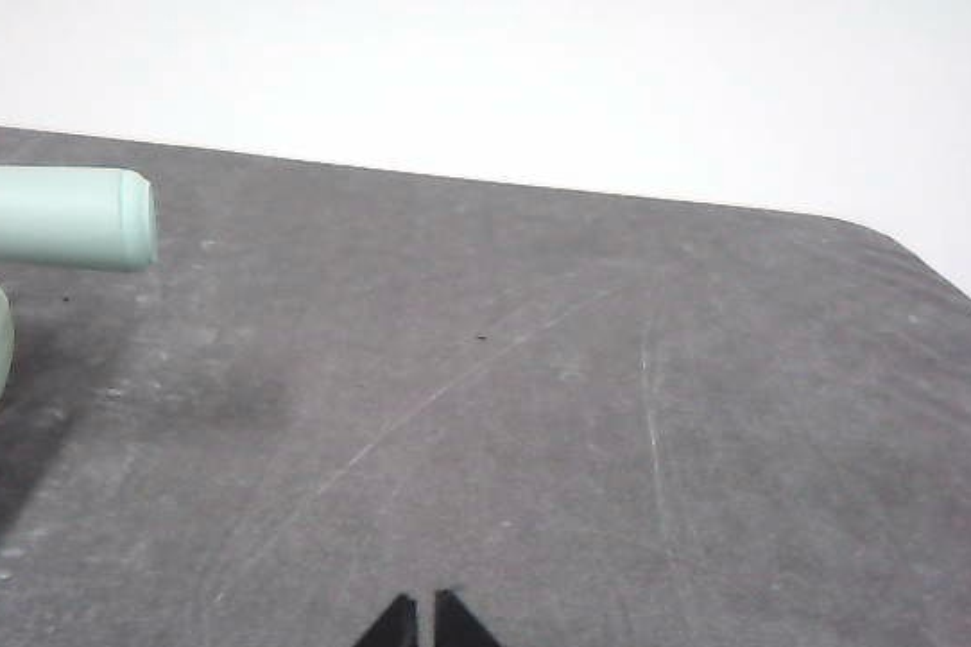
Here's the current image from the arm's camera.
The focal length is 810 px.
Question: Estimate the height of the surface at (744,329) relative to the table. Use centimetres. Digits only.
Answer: 0.0

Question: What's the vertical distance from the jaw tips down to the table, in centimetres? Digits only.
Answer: 11.9

